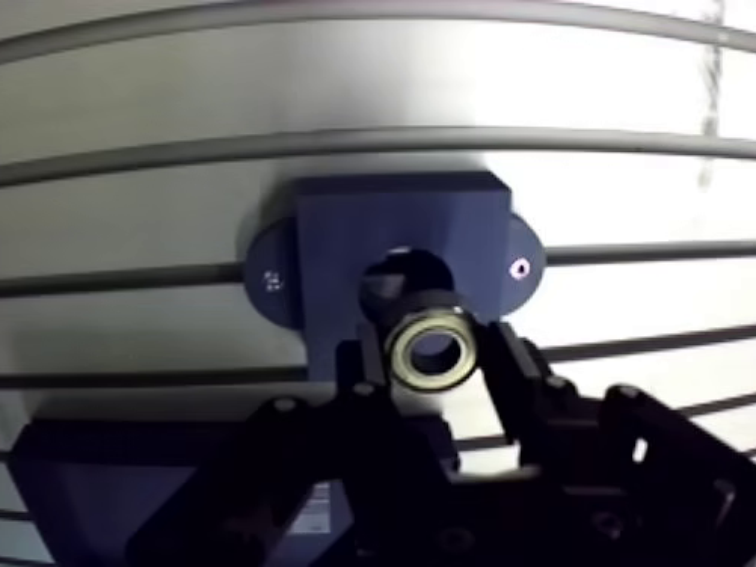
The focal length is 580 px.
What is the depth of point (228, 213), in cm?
21.7
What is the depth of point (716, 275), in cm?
23.9
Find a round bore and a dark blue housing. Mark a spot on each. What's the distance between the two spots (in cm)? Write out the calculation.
Round bore: pixel (403, 275), depth ≈ 20.1 cm
Dark blue housing: pixel (346, 242), depth ≈ 19.9 cm
Difference in the image plane ≈ 2.3 cm
Depth difference = 20.1 - 19.9 = 0.2 cm
Distance = √(difference in the image plane² + depth difference²) = √(2.3² + 0.2²) = 2.3 cm
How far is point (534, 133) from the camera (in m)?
0.212
